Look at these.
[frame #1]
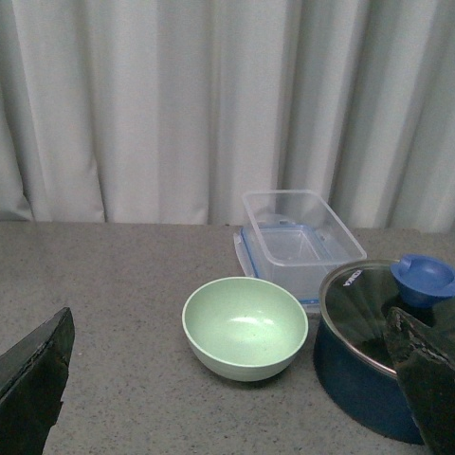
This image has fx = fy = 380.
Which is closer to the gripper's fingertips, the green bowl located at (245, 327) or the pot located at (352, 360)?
the pot

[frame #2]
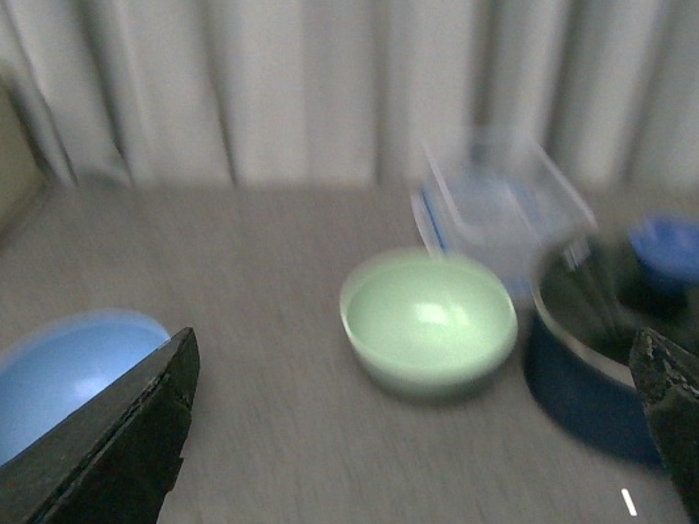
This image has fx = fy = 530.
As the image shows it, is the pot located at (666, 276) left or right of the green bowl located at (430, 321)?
right

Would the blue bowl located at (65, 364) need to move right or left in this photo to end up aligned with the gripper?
right

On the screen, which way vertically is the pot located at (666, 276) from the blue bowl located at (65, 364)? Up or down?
up

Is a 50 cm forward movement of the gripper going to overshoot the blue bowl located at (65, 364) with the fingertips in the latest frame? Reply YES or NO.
YES

